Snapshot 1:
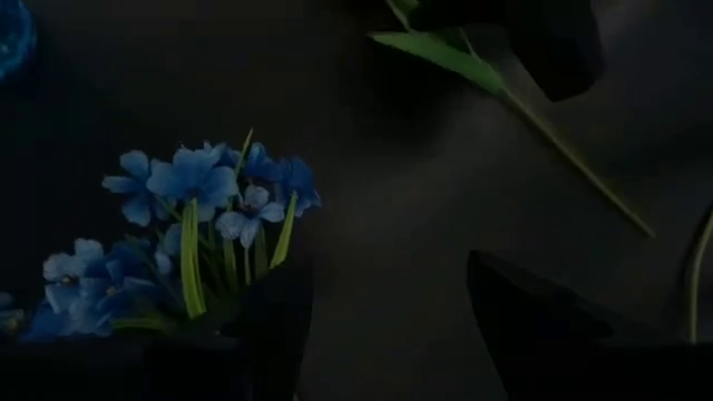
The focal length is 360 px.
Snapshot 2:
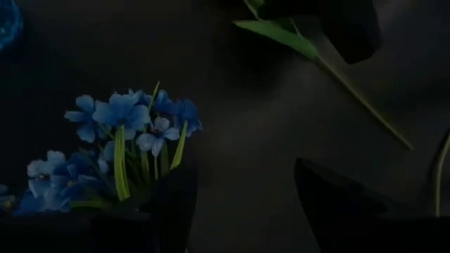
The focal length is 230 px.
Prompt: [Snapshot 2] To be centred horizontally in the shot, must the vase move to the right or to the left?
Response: right

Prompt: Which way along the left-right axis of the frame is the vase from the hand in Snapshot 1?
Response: left

